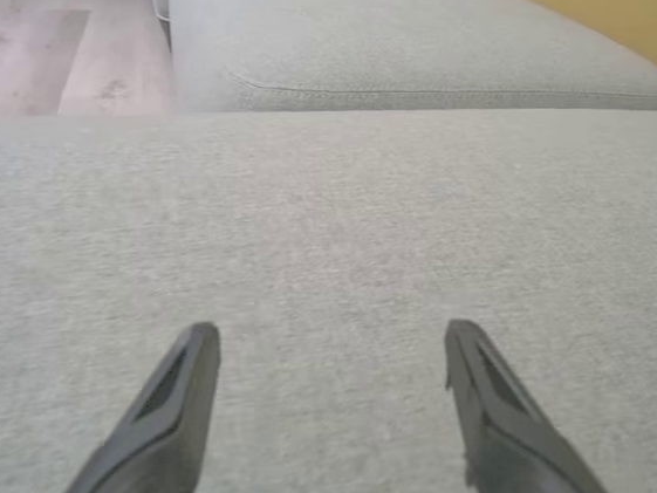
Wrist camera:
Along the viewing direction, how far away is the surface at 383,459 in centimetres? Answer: approximately 14.1 cm
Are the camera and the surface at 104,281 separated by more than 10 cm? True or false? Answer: true
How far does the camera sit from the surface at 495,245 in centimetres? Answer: approximately 22.5 cm
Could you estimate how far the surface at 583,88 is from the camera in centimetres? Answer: approximately 61.5 cm
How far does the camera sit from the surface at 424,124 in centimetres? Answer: approximately 35.0 cm
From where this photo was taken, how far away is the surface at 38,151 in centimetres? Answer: approximately 27.7 cm
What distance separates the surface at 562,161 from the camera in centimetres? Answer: approximately 30.6 cm
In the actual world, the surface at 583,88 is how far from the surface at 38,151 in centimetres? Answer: approximately 54.4 cm
